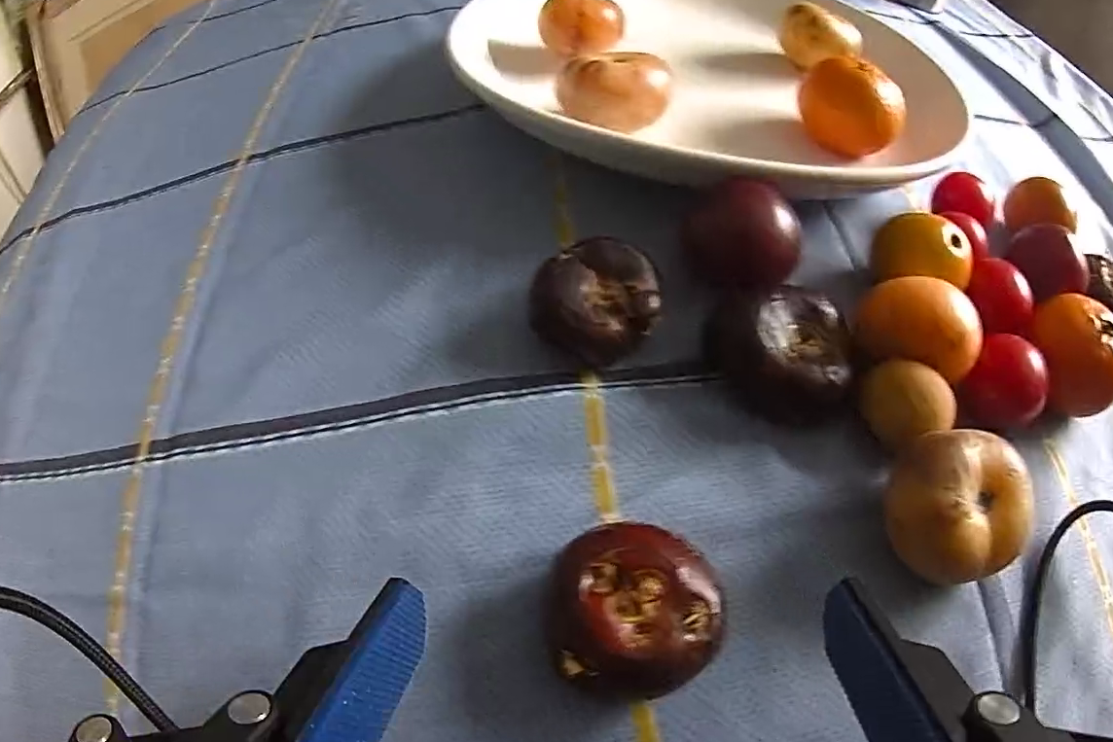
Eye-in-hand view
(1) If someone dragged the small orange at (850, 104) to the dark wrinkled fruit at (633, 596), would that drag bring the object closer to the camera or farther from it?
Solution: Closer
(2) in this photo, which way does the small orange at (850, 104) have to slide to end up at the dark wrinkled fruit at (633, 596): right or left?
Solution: Left
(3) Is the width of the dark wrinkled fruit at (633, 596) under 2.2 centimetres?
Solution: No
